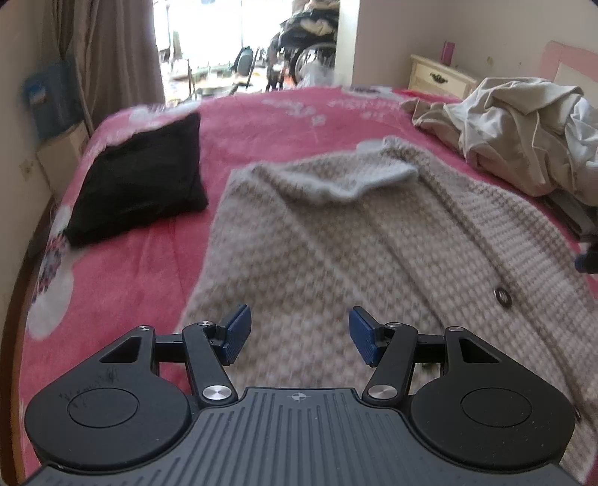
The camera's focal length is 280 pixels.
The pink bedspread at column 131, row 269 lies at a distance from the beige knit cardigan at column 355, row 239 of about 24.9 cm.
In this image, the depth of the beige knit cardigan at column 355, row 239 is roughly 29.3 cm.
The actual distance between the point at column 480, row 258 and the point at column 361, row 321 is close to 24.5 cm.
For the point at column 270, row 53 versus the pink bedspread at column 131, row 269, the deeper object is the point at column 270, row 53.
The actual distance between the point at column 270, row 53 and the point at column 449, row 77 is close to 139.0 cm.
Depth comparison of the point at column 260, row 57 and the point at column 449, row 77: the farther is the point at column 260, row 57.
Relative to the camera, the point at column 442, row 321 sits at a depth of 22.4 cm.
